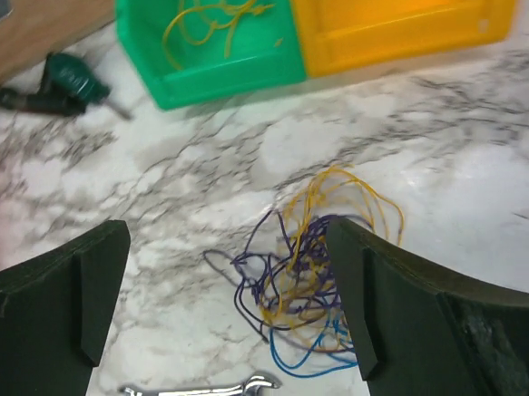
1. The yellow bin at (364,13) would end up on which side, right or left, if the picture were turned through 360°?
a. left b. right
b.
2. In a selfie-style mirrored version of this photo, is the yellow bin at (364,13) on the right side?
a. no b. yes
a.
